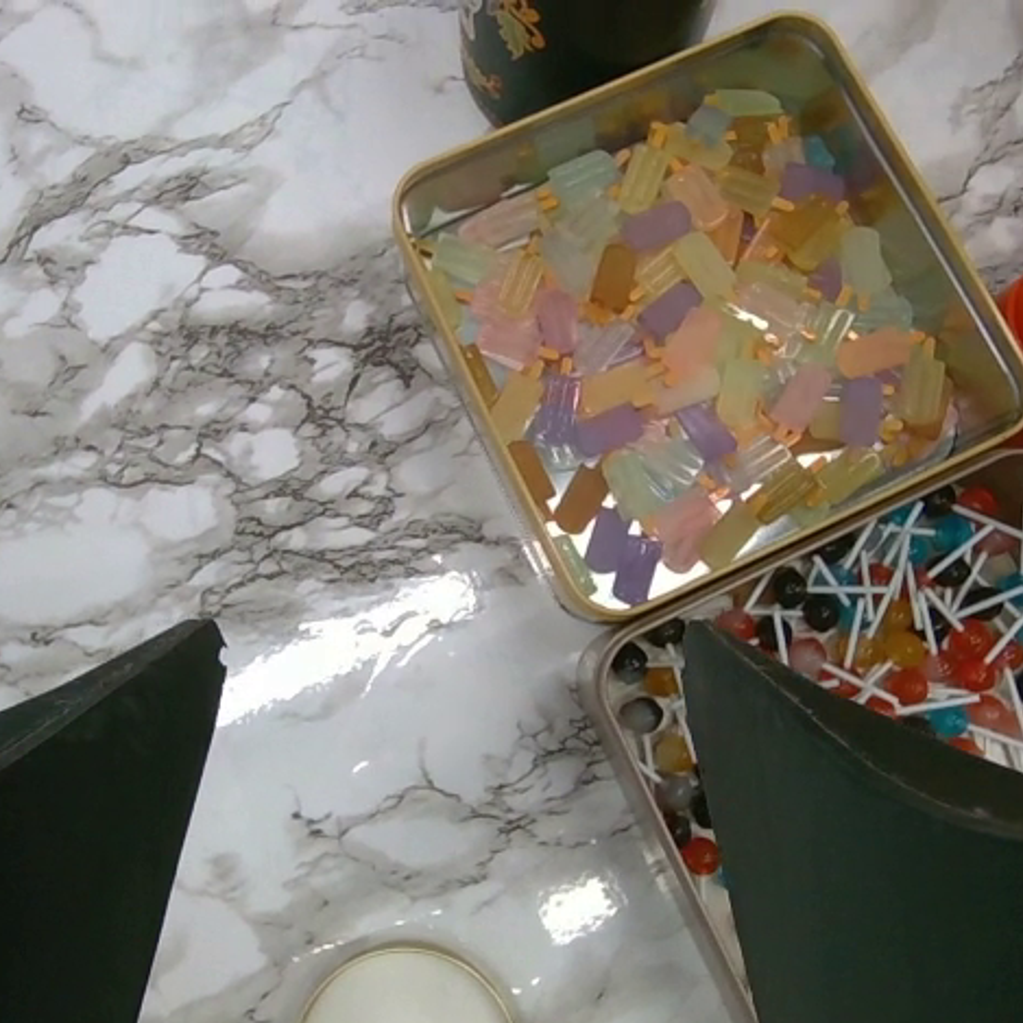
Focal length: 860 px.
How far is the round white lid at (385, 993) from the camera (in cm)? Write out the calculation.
Real size ≈ 7.5 cm
Edge pixels: (310, 993), (509, 993)
Size in pixels = 509 - 310 = 199 px
Distance from the camera = focal length * real size / size in pixels = 860 * 7.5 / 199 = 32.4 cm
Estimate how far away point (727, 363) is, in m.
0.343
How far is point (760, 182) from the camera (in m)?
0.349
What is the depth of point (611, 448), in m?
0.341
